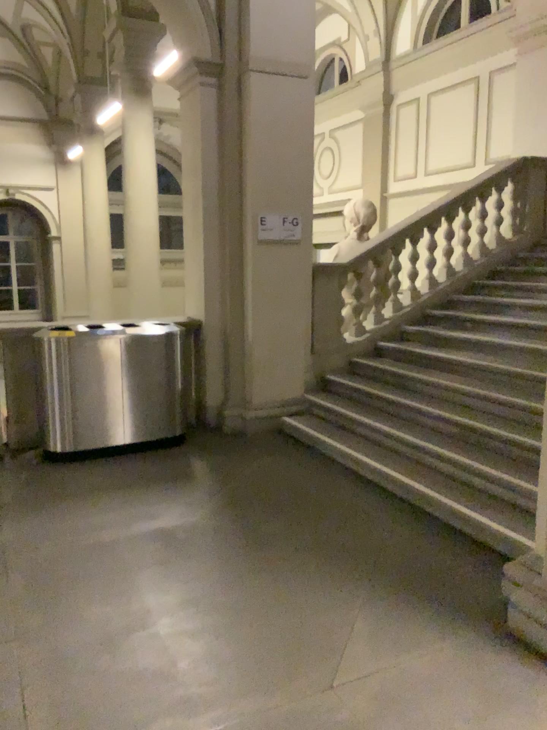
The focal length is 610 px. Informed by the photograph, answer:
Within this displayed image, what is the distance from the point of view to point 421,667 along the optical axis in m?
2.33

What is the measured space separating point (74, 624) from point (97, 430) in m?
2.35

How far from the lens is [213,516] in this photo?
3713 mm

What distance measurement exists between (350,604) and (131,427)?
2.70m

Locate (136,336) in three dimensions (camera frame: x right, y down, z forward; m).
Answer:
(-1.07, -0.16, 4.82)

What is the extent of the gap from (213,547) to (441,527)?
1.33 metres

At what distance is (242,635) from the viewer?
2.52 meters

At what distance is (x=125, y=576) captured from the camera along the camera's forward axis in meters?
2.99

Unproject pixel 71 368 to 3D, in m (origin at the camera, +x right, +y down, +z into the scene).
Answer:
(-1.53, 0.08, 4.64)

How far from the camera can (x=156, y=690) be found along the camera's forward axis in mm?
2209

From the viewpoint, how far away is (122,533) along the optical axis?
11.4ft

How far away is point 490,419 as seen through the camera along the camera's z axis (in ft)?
14.1

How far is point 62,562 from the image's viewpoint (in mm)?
3139

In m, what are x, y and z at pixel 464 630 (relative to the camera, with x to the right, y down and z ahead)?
(0.81, 1.15, 2.57)

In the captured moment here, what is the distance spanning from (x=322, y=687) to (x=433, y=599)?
2.66ft

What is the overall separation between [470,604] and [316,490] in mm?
1521

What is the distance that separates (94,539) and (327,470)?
1809mm

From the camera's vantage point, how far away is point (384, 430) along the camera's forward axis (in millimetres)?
4738
